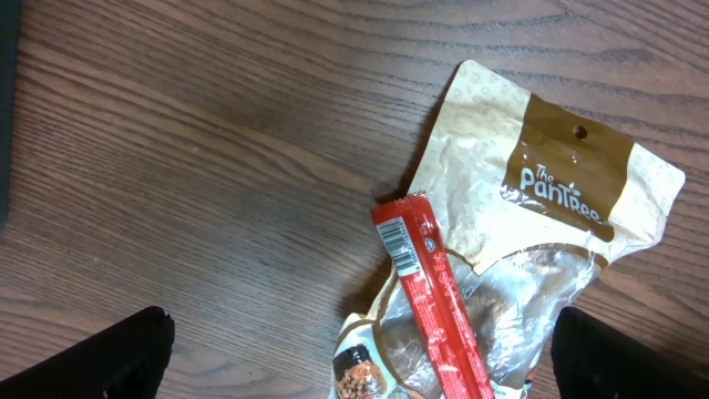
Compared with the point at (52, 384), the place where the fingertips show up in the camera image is higher.
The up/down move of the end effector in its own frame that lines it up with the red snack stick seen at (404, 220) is 26 mm down.
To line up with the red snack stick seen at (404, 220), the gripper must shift right.
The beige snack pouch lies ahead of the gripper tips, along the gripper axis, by 104 mm.
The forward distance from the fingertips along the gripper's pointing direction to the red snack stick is 105 mm.
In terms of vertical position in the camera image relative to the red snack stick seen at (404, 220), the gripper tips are further down.
